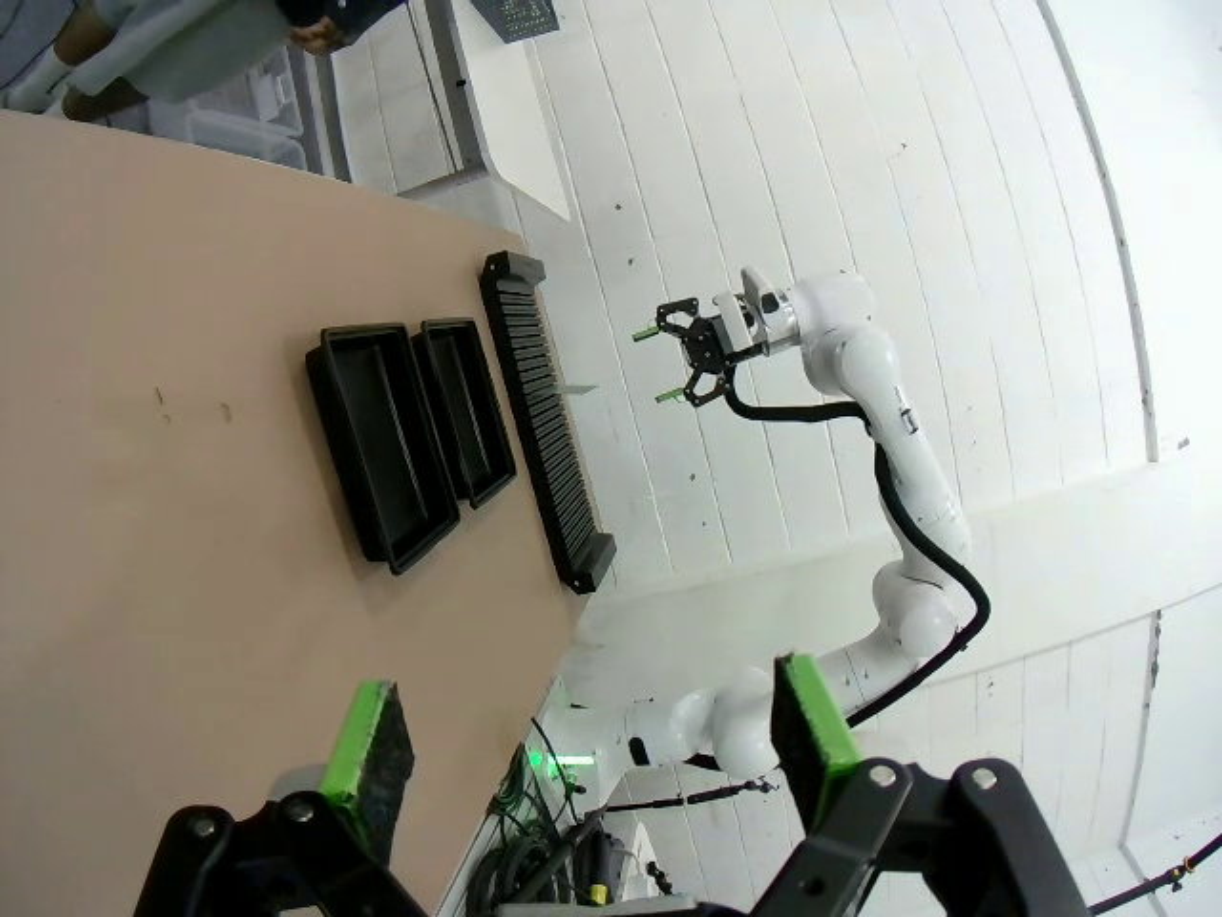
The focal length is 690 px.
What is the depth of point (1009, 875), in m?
0.071
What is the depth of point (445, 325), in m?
0.670
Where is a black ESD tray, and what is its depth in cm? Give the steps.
Location: (367, 386)
Edges: (350, 328), (417, 559)
Span in pixels = √((417 − 350)² + (559 − 328)²) = 241 px
Real span ≈ 18.9 cm
Depth = focal length × real span / span in pixels = 690 × 18.9 / 241 = 54.1 cm
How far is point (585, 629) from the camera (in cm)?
218.5
